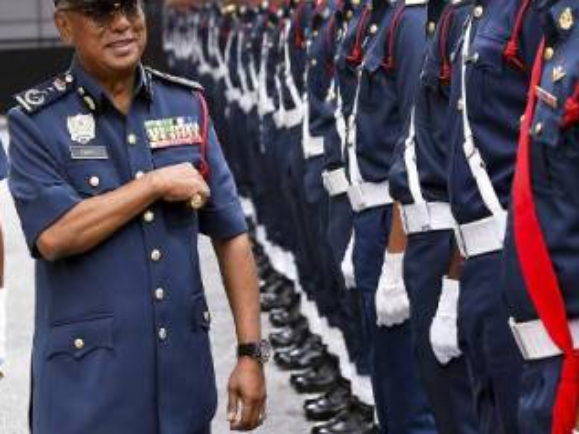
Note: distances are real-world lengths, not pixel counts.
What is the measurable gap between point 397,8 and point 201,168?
196 centimetres

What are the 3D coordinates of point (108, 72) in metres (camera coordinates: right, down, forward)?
(-0.46, -0.37, 4.81)

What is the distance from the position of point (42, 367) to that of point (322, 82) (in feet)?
15.3

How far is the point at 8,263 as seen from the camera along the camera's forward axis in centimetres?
1614

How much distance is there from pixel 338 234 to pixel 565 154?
4303mm

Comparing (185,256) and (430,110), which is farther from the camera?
(430,110)

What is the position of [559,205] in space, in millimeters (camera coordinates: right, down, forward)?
(552, -24, 3878)

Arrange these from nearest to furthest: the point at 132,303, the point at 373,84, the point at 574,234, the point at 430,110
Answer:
the point at 574,234 < the point at 132,303 < the point at 430,110 < the point at 373,84

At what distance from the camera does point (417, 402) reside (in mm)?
6753

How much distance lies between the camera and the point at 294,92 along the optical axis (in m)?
11.2

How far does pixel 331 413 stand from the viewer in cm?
924

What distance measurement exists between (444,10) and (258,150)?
8904 millimetres

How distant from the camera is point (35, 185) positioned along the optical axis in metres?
4.75

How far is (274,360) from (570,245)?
23.5 ft

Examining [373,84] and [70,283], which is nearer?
[70,283]

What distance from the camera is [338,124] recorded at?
8108 millimetres

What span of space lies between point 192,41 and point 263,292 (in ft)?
36.3

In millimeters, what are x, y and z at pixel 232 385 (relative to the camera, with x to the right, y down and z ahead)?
(-145, 434, 4911)

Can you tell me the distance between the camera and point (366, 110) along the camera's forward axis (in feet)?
22.9

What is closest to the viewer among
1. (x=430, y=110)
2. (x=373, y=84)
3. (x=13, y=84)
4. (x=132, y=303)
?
(x=132, y=303)

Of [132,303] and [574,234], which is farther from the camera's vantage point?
[132,303]

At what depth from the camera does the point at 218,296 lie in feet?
44.3

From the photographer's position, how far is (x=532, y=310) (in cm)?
398
